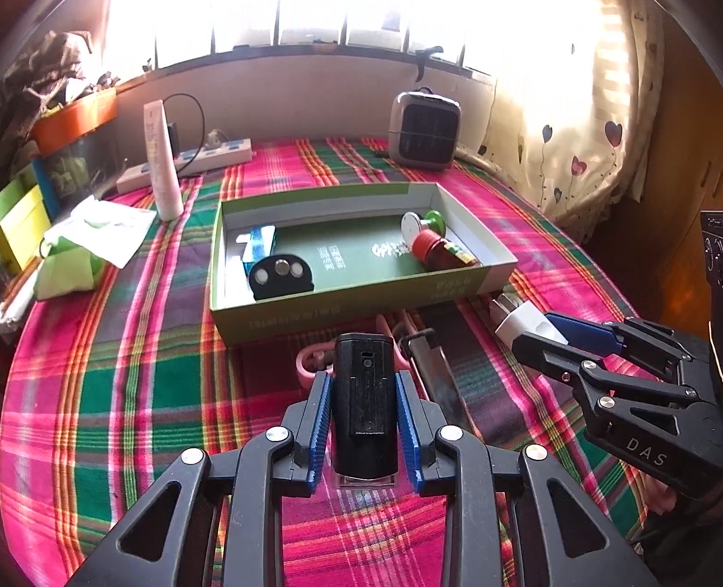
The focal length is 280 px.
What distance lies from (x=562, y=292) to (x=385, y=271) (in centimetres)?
20.1

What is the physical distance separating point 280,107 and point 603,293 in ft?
2.174

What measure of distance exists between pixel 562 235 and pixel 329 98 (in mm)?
522

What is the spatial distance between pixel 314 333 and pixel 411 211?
0.199m

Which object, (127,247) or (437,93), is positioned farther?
(437,93)

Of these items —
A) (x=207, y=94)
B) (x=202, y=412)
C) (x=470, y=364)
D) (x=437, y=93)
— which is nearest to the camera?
(x=202, y=412)

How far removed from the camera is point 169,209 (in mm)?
268

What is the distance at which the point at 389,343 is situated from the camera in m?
0.121

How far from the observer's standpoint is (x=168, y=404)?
0.450 ft

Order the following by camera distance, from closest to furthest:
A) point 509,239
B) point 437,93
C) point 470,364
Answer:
point 470,364 < point 509,239 < point 437,93

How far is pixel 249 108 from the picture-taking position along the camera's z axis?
0.476 meters

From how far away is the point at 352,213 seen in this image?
11.76 inches

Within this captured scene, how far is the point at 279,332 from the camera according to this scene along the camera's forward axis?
179 millimetres

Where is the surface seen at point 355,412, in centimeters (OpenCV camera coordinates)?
(-0.2, 4.5, 10.1)

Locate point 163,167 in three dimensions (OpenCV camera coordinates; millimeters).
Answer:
(-214, -141, 232)

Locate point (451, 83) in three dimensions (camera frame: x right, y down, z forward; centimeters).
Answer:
(21.0, -49.7, 50.8)

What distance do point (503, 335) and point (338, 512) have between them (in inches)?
5.25

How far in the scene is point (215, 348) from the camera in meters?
0.170

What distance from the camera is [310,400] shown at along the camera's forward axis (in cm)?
9.6

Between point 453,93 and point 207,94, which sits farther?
point 453,93

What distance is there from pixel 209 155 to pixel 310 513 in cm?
49.1

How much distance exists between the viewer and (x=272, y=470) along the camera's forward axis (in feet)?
0.204

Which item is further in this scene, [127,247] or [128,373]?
[127,247]
